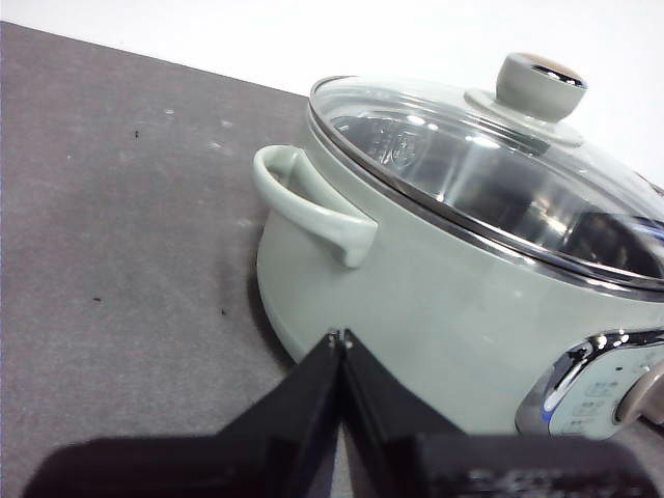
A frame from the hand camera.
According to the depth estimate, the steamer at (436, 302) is 19.7 cm from the camera.
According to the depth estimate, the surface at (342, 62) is 75.5 cm from the camera.
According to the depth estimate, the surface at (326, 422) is 10.1 cm from the camera.
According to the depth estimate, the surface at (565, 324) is 19.1 cm from the camera.
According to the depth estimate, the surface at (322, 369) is 10.4 cm from the camera.
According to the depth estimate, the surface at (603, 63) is 81.9 cm from the camera.
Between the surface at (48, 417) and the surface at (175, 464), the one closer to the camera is the surface at (175, 464).
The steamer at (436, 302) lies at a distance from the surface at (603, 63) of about 82.3 cm.
